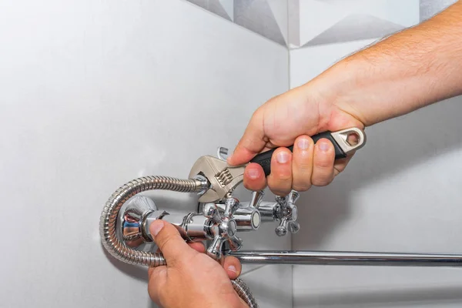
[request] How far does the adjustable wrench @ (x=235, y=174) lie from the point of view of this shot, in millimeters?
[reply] 826
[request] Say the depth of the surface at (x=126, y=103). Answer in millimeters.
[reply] 805
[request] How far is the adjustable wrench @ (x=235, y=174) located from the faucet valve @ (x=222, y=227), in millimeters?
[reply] 93
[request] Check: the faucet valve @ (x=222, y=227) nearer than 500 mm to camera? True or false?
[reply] false
